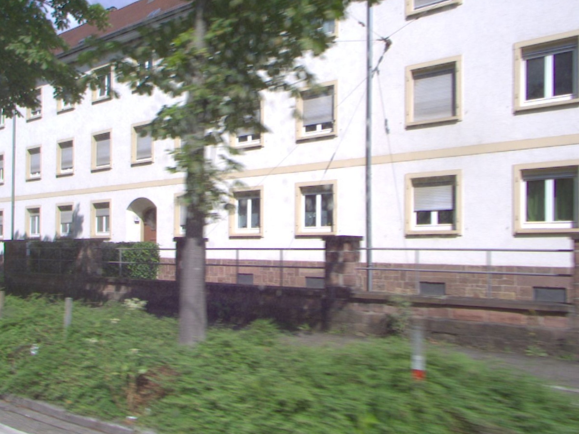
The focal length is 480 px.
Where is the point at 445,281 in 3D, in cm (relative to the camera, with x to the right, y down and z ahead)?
(418, 168, 1326)

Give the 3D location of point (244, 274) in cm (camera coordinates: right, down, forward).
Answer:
(-159, 195, 1668)

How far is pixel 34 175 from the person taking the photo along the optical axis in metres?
23.9

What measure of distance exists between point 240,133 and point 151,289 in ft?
20.2

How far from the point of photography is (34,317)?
5886 mm

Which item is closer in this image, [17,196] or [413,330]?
[413,330]

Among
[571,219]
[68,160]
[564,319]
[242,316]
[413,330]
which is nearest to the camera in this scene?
[564,319]

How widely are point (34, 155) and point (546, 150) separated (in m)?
22.9

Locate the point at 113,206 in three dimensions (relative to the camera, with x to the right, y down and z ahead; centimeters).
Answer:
(-778, -47, 2039)

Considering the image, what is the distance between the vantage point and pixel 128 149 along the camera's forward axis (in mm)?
20046

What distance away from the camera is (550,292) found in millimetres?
12179

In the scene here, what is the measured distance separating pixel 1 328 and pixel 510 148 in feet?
39.2

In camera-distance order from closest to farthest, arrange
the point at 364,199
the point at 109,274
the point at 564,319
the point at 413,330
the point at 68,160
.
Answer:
the point at 564,319
the point at 413,330
the point at 109,274
the point at 364,199
the point at 68,160

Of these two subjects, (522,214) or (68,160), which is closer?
(522,214)

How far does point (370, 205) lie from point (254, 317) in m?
6.46

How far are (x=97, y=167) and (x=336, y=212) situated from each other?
472 inches

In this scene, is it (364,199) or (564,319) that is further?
(364,199)

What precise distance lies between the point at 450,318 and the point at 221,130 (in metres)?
4.53

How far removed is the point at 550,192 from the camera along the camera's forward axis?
12.4 metres

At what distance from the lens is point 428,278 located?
13492mm

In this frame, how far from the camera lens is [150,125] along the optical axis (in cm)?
548

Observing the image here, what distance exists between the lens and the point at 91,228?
21.1 metres

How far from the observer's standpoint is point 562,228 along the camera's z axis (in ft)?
40.1
